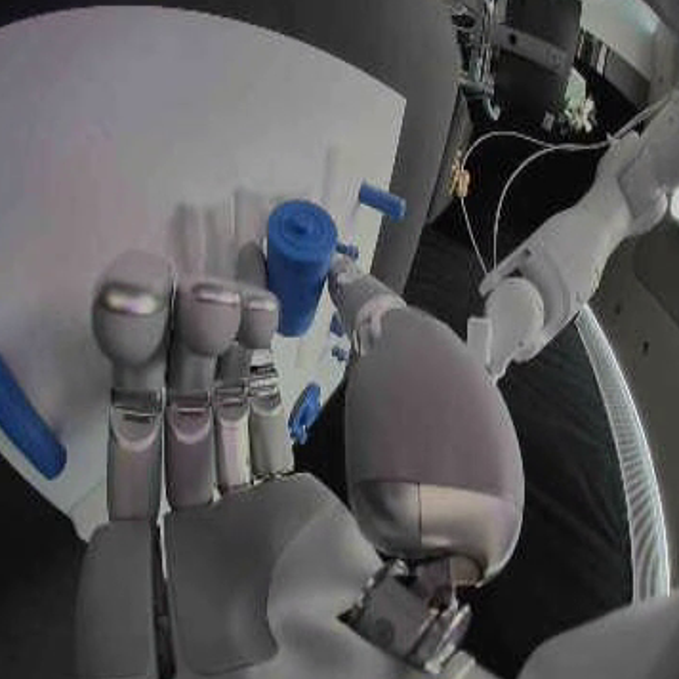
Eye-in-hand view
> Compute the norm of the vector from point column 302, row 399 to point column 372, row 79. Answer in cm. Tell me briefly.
The estimated distance from point column 372, row 79 to point column 302, row 399 is 28.1 cm.
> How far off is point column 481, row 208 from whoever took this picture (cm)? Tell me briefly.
Along the camera's viewing axis, point column 481, row 208 is 238.8 cm out.
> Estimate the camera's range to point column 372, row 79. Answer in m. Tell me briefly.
Point column 372, row 79 is at a depth of 0.173 m.
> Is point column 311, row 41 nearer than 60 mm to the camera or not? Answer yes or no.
No
